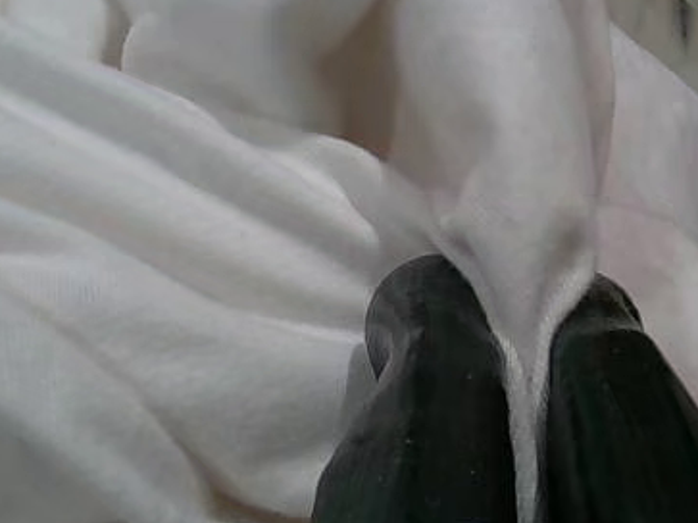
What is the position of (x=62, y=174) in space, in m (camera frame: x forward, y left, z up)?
(0.108, 0.038, 0.011)

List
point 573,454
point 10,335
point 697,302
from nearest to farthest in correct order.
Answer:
point 573,454, point 10,335, point 697,302

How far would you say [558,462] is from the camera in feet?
0.209

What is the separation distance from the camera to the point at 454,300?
0.249 ft

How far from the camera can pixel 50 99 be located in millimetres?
112

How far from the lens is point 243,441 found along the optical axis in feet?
0.314

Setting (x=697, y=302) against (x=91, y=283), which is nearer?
(x=91, y=283)

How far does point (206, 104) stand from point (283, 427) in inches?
2.04

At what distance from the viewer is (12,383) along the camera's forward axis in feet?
0.286

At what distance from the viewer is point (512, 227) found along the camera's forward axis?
0.077 m

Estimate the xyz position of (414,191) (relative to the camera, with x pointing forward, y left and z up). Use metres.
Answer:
(0.099, -0.008, 0.009)

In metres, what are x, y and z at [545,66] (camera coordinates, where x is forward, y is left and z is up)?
(0.083, -0.021, 0.021)

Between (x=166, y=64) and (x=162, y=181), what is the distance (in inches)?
0.85

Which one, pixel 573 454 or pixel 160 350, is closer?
pixel 573 454

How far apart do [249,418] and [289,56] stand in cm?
5.0

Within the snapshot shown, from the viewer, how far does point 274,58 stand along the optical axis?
4.35 inches

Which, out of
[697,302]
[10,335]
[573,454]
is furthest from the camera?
[697,302]

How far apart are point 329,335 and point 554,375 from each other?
0.040 m

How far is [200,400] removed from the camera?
95mm

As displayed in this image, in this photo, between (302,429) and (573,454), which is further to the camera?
(302,429)

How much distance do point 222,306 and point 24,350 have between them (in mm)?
24

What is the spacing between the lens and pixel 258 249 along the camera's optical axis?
10.6cm

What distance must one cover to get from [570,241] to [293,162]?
49 millimetres
